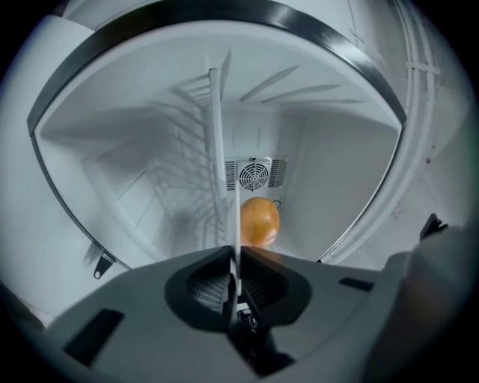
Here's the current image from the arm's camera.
the round fan grille at column 253, row 177 width (real): 3.2 inches
